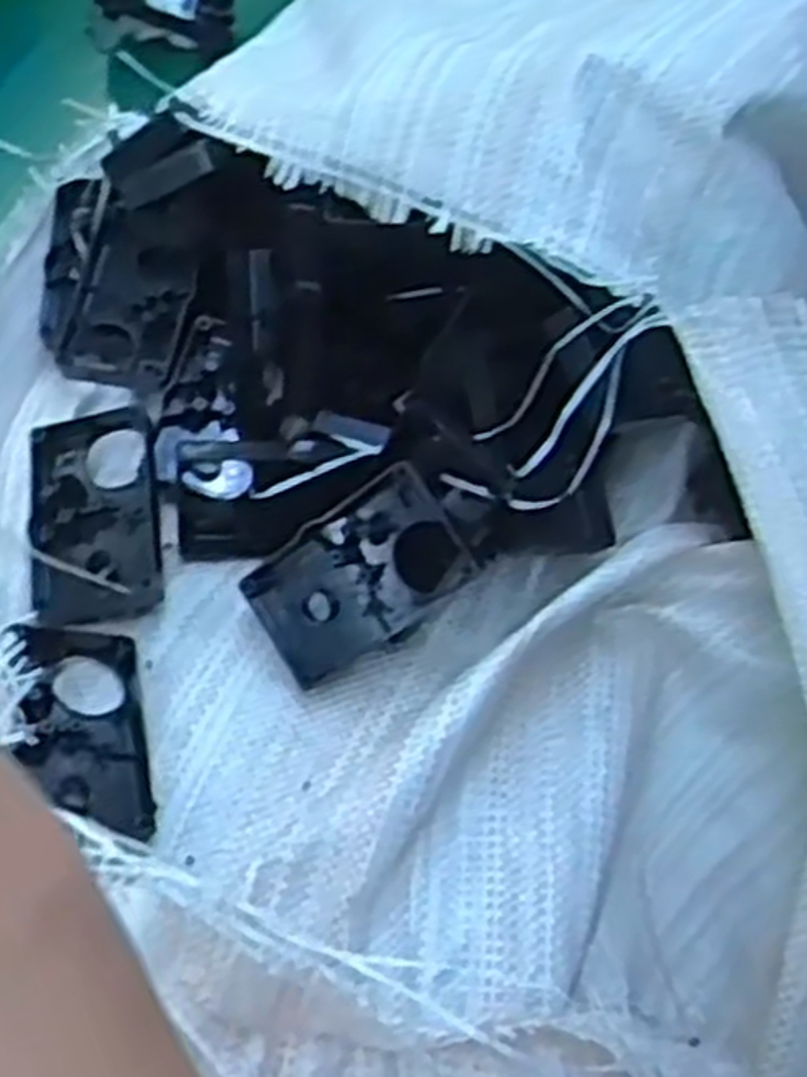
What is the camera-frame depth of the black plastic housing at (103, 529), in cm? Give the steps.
Edge pixels: (89, 415), (102, 622)
True size across the line of sight: about 10.2 cm
Apparent size = sqrt((102 - 89)^2 + (622 - 415)^2) = 207 px
Focal length: about 1200 px
Distance = focal length * true size / apparent size = 1200 * 10.2 / 207 = 59.1 cm
